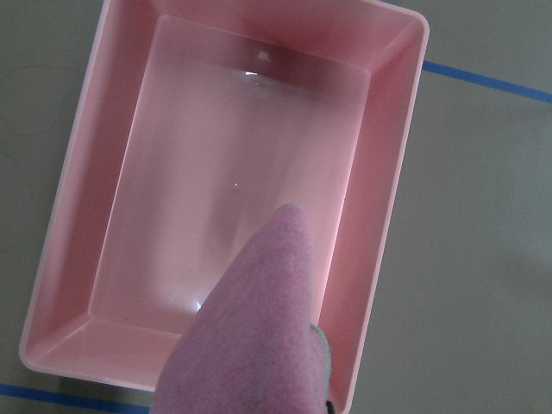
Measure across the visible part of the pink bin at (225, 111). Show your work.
Real span ≈ 24.5 cm
Edges: (66, 156), (388, 224)
Apparent span = √((388 - 66)² + (224 - 156)²) = 329 px
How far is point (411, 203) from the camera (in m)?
0.419
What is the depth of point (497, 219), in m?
0.429
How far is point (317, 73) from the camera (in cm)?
40.9
